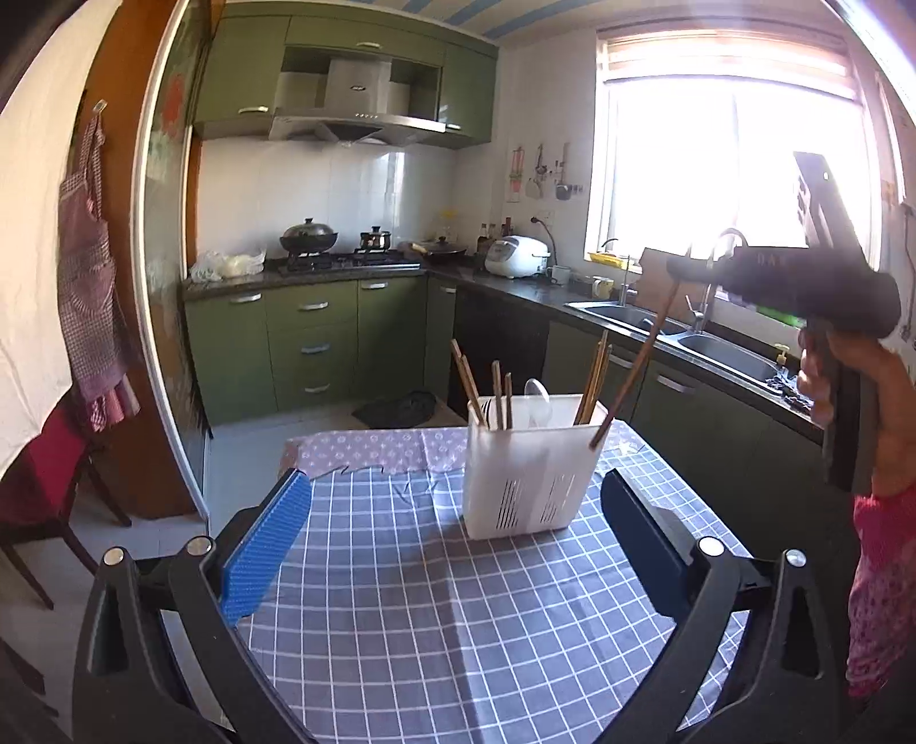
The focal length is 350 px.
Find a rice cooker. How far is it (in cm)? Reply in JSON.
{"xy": [516, 256], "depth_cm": 164.5}
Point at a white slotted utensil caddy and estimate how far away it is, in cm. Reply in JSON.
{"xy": [530, 467], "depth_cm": 33.1}
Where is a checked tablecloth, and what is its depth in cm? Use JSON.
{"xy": [435, 618], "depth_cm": 27.7}
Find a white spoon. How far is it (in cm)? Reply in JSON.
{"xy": [539, 398], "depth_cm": 37.1}
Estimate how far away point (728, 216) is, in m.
1.031
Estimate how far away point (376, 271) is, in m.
1.701
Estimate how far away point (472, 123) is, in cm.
176.6
